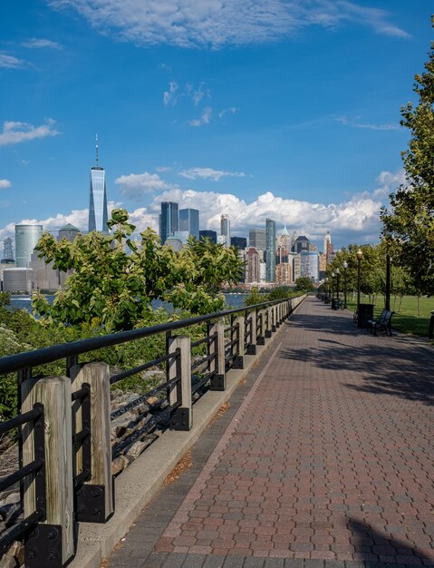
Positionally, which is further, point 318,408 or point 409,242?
point 409,242

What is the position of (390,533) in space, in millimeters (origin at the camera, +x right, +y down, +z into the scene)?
(1164, 1679, 3949)

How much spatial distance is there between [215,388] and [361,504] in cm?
453

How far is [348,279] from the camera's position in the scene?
2926 inches

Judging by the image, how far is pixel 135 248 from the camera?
14.3m

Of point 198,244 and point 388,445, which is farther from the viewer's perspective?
point 198,244

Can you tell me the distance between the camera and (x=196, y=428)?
21.2 ft

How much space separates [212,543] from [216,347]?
16.7 feet

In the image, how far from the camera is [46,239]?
1392 centimetres

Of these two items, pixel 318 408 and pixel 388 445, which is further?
pixel 318 408

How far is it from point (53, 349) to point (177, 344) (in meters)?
2.98

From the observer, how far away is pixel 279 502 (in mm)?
4598

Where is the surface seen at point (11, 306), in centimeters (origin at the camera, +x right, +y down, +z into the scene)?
(-712, 77, 2033)

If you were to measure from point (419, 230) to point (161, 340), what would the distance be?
11.0 metres

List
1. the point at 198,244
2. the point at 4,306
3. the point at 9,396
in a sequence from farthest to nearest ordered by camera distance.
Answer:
the point at 4,306 > the point at 198,244 > the point at 9,396

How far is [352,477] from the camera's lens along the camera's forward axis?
206 inches

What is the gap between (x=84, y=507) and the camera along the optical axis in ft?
12.5

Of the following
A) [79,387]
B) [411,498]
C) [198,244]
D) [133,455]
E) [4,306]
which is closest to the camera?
[79,387]

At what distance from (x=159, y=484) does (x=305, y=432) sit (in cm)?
264

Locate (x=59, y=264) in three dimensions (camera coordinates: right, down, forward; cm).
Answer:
(-379, -47, 1412)

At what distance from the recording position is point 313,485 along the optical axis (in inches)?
198

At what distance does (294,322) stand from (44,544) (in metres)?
29.0

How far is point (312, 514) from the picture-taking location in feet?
14.2
